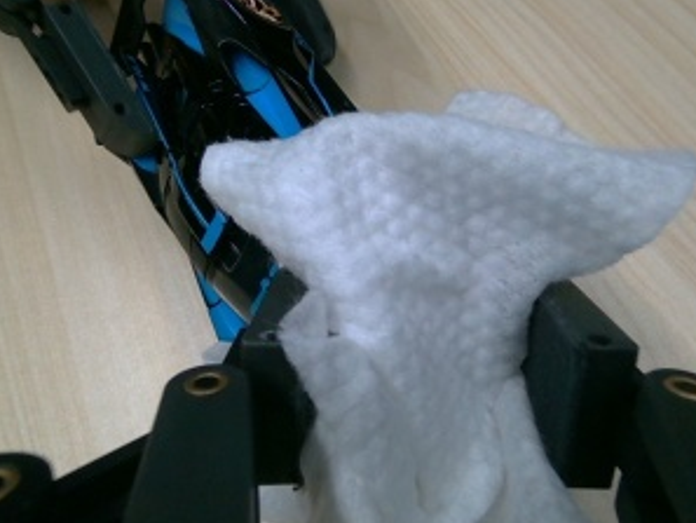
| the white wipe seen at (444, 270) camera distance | 85 millimeters |
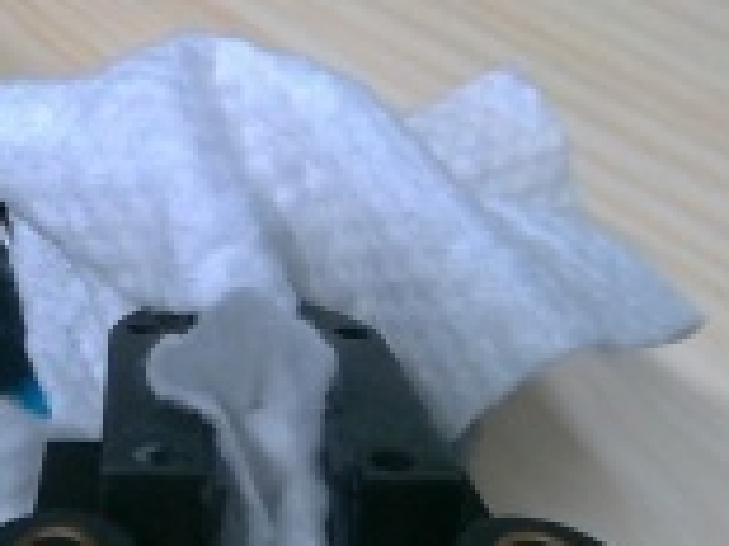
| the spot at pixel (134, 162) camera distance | 91 millimeters |
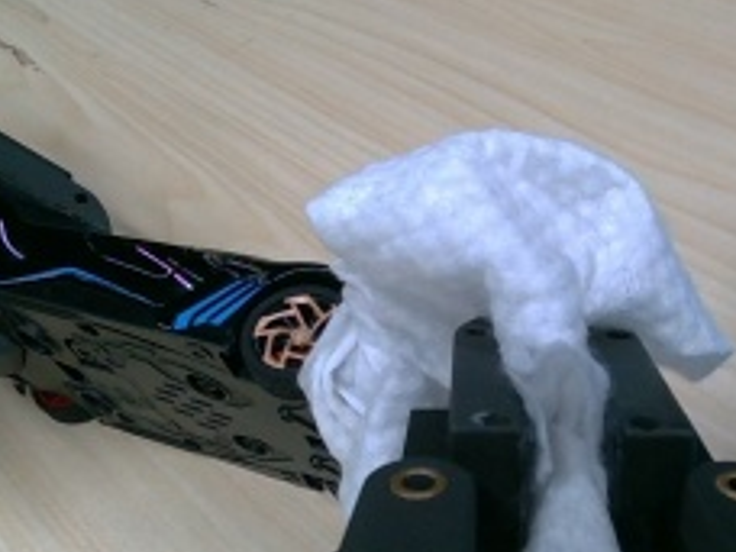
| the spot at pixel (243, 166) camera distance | 273 millimeters |
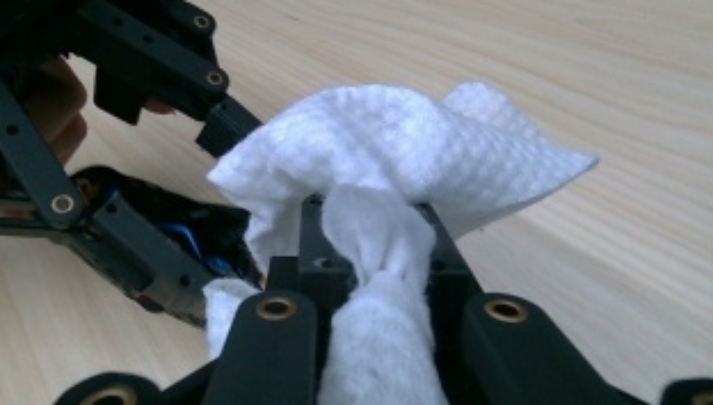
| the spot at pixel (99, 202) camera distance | 128 millimeters |
